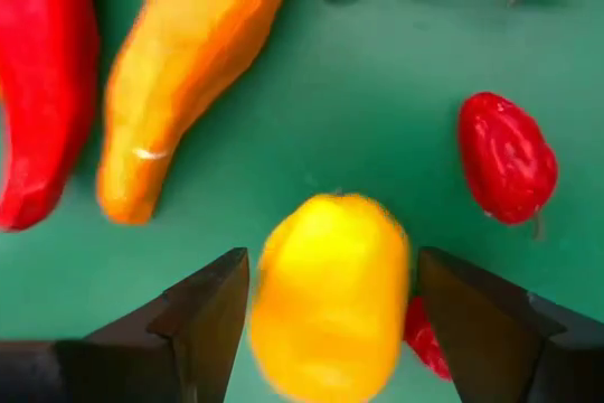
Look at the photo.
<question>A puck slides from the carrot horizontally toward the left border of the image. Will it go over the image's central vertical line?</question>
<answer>no</answer>
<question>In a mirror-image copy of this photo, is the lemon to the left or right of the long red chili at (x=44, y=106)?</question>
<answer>left</answer>
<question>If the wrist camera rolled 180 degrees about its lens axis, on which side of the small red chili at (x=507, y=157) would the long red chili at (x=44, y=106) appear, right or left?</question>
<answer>right</answer>
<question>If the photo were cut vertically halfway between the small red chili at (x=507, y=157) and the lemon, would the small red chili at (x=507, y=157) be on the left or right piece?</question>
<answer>right</answer>
